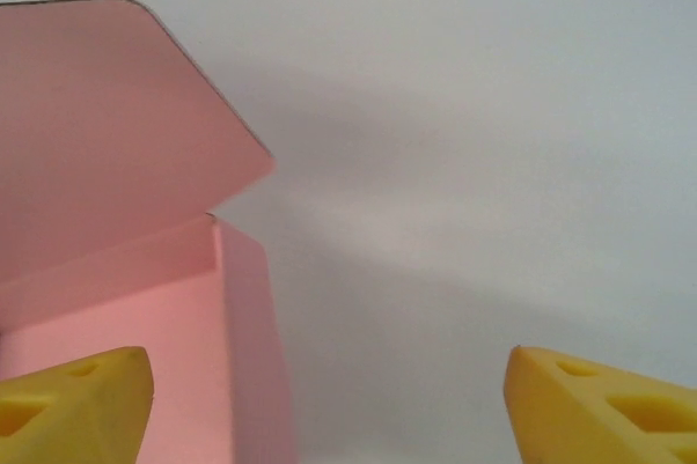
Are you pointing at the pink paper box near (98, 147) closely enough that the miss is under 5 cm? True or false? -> False.
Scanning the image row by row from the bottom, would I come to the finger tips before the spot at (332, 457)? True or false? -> False.
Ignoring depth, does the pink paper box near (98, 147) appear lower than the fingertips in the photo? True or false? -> False.
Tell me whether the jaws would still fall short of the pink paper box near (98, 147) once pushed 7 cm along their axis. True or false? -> False.
